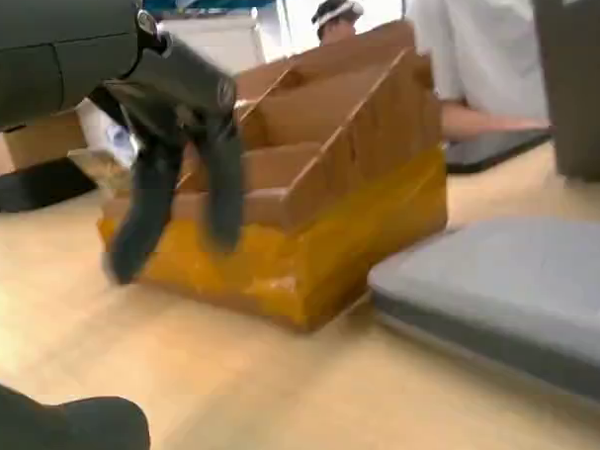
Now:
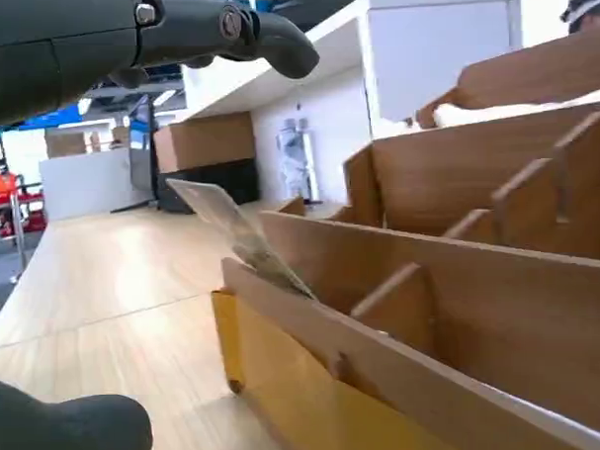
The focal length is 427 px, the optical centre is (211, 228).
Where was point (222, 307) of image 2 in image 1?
[104, 228]
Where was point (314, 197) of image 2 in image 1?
hidden
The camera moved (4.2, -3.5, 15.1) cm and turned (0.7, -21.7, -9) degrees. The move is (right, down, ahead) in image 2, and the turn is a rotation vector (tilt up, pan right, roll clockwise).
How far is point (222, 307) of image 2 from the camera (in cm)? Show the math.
In image 1: (104, 228)
Lens distortion: small
With the camera's turn undone = (104, 228) rotated by (-0.7, 21.7, 9) degrees = (268, 229)
Parallax in y = 229 - 307 = -78 px
Pixels from centre = 229 - 228 = 1 px
Depth = (focal length * move down - pixels from centre * move ahead) / parallax = (427 * (-3.5) - 1 * 15.1) / (-78) = (-1494.5 - 15.1) / (-78) = -1509.6 / (-78) = 19.4 cm
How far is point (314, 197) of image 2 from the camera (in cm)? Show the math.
In image 1: hidden, so can't triangulate
Depth by eye ~ 84.9 cm
